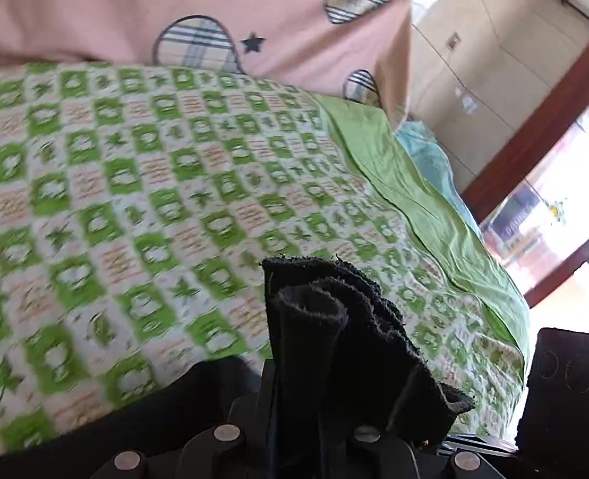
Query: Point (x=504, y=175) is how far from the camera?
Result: The z-distance from the camera to point (x=504, y=175) is 63.4 inches.
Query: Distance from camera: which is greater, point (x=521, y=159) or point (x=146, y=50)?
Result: Between point (x=521, y=159) and point (x=146, y=50), the object deeper in the scene is point (x=521, y=159).
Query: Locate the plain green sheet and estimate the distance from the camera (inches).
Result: (x=415, y=206), 24.3 inches
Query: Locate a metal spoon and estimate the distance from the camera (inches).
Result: No metal spoon in view, so I can't say.
